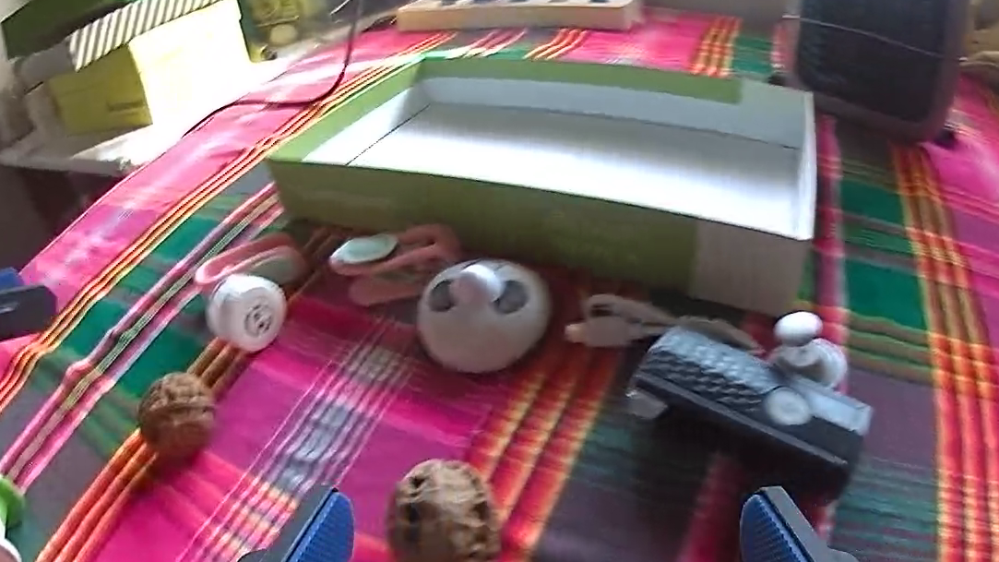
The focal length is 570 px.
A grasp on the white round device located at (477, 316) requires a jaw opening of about 0.045 m.
